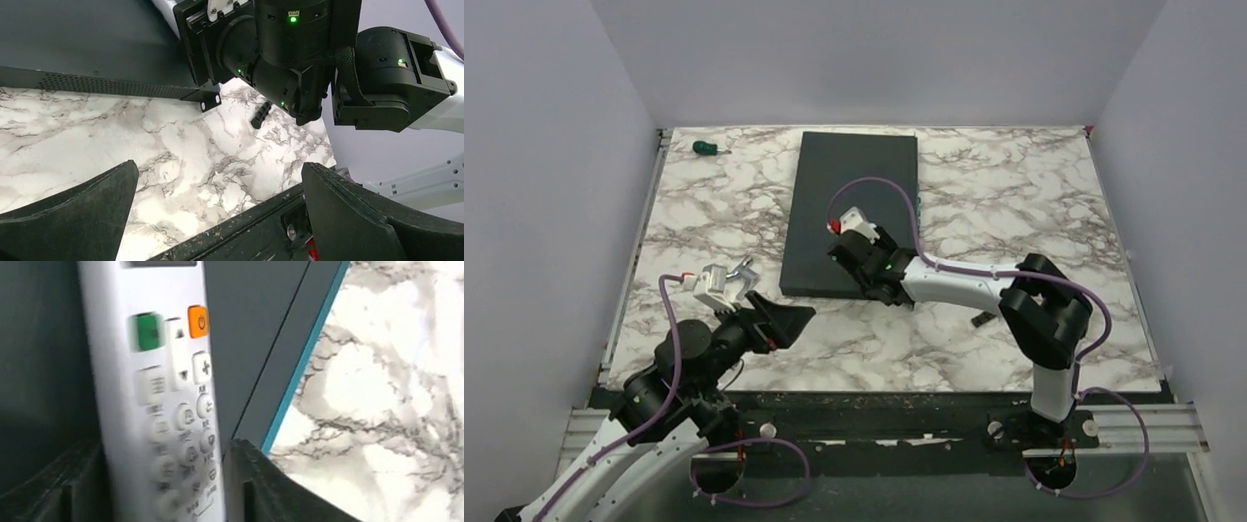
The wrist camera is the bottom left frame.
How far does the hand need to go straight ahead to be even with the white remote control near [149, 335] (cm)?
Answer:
1.6 cm more.
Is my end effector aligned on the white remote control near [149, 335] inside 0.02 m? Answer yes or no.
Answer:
No.
